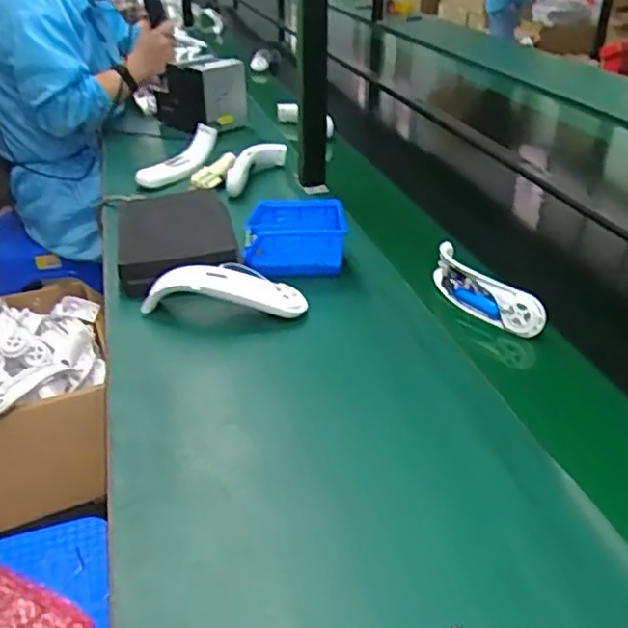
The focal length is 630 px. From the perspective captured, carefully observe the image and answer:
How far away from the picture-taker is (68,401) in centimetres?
115.3

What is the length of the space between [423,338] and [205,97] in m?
0.909

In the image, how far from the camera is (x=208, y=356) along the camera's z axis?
2.312 ft

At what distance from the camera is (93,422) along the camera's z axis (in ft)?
3.752

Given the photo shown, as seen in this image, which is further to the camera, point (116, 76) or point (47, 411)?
point (116, 76)

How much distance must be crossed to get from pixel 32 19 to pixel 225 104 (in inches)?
15.79

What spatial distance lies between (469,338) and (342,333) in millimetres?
181

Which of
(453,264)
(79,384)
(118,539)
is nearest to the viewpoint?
(118,539)

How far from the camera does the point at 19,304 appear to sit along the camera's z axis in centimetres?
137.4

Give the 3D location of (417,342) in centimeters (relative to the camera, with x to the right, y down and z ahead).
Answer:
(11.7, 3.3, 70.6)

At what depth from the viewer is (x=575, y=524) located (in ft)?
1.662

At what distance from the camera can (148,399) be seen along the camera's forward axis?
2.063 ft

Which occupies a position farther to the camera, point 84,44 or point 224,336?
point 84,44

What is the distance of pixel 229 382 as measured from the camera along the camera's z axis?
66.8 centimetres

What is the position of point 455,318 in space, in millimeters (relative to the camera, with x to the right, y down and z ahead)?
(188, 6, 828)

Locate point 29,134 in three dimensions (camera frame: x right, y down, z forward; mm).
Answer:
(-648, -409, 1439)

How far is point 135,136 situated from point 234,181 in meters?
0.482

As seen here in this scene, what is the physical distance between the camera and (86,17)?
139.4cm

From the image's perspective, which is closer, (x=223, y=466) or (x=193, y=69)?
(x=223, y=466)

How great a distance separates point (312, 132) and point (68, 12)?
565mm

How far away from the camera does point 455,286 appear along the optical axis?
80.4 cm

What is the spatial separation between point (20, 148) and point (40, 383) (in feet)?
2.073

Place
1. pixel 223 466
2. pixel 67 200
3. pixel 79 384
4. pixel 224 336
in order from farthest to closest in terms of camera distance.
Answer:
pixel 67 200 > pixel 79 384 > pixel 224 336 > pixel 223 466
